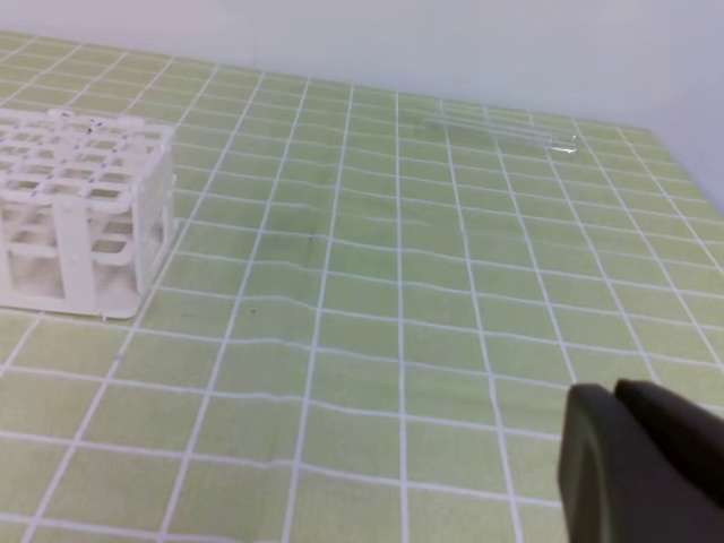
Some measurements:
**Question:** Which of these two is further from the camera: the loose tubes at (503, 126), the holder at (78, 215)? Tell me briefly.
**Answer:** The loose tubes is the farther one.

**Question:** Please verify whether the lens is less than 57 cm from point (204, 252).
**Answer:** yep

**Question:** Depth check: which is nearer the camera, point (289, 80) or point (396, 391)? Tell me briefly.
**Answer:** Should be point (396, 391).

